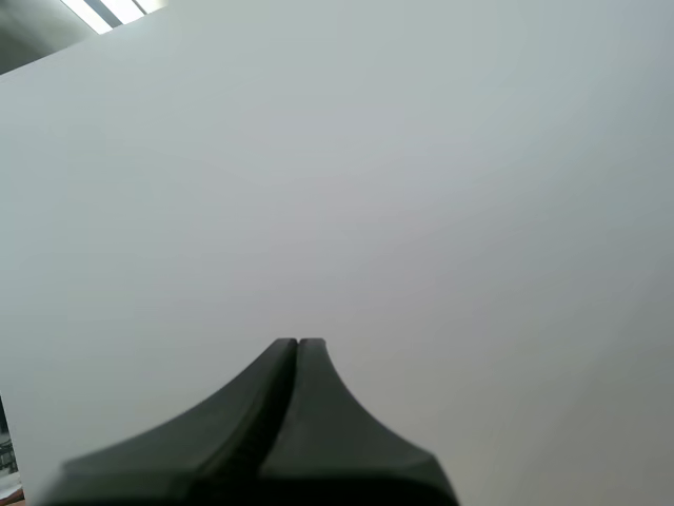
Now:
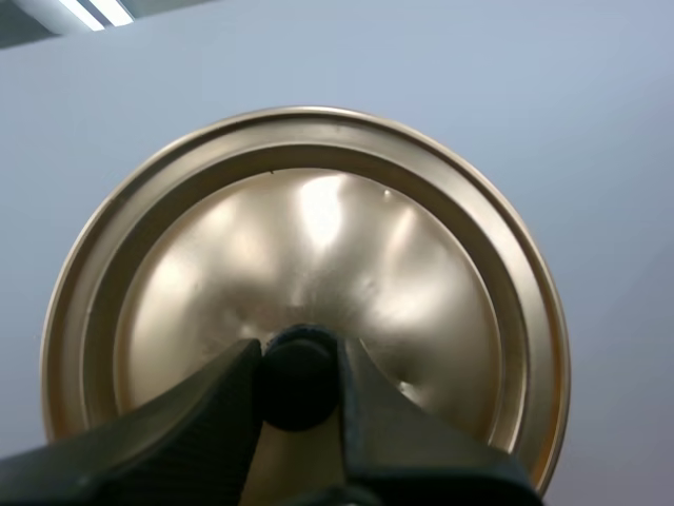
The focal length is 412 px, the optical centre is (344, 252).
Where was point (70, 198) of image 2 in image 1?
[148, 137]
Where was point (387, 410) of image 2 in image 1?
on the gripper
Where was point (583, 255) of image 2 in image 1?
[653, 144]
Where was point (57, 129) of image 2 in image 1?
[141, 82]
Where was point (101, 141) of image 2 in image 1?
[174, 87]
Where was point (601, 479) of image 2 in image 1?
out of view
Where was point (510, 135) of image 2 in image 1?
[546, 33]
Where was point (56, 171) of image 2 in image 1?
[138, 116]
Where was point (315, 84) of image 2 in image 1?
[350, 16]
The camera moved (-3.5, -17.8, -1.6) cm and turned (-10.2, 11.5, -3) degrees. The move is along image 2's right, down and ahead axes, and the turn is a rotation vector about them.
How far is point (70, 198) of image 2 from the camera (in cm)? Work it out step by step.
In image 1: (148, 137)
Lens distortion: small
With the camera's turn undone = (148, 137) rotated by (10.2, -11.5, 3) degrees = (23, 15)
Shift in y = 15 - 198 = -183 px
Pixels from centre = 15 - 252 = -237 px
Depth = (focal length · move down - pixels from centre · move ahead) / shift = (412 · (-17.8) - (-237) · (-1.6)) / (-183) = (-7333.6 - 379.2) / (-183) = -7712.8 / (-183) = 42.1 cm
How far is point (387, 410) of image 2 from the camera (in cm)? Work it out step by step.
In image 1: it moves with the camera, so can't triangulate
Depth by eye ≈ 7.5 cm
